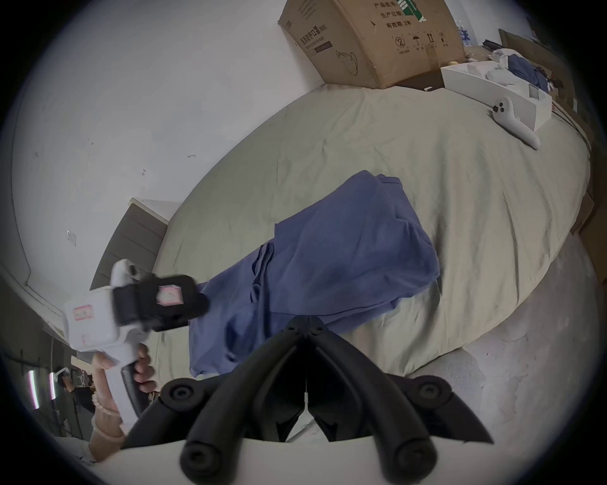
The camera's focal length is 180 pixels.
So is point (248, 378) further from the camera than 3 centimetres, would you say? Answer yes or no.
Yes.

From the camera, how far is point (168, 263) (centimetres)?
About 63 centimetres.

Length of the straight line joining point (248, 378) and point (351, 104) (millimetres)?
About 624 millimetres.

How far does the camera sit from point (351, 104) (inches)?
About 17 inches.

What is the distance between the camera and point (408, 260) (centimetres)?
About 15 centimetres.

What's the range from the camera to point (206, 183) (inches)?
About 34 inches.

